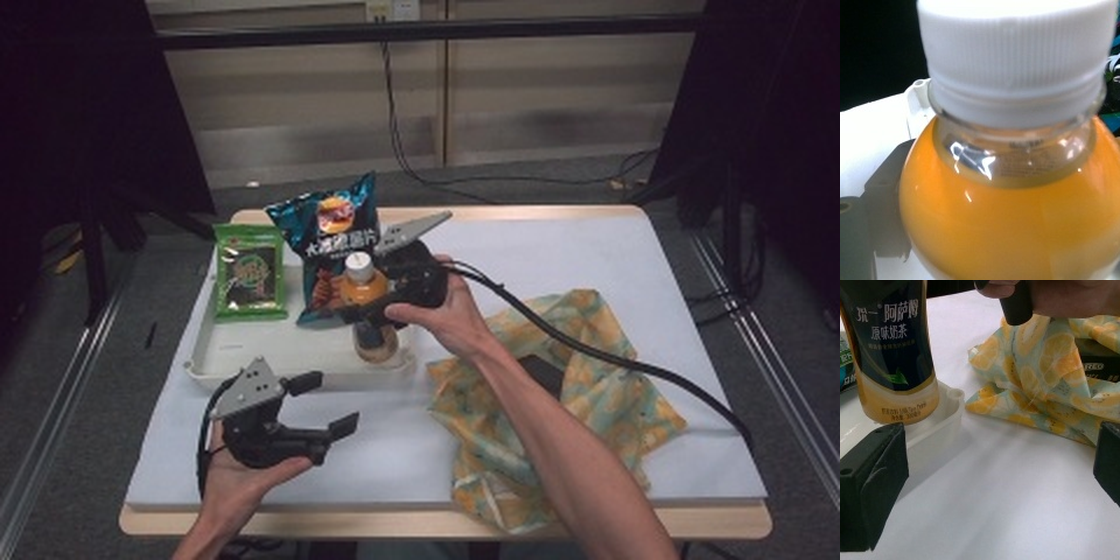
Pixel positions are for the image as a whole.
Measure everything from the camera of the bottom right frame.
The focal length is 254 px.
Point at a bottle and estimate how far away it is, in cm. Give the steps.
Location: (895, 350)
Endpoints: (854, 356), (929, 340)
Size in the image = √((929 − 854)² + (356 − 340)²) = 77 px
Real size ≈ 4.8 cm
Depth = focal length × real size ÷ size in the image = 254 × 4.8 ÷ 77 = 15.8 cm
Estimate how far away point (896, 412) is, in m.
0.179
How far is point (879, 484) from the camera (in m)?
0.074
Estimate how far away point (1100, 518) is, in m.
0.199
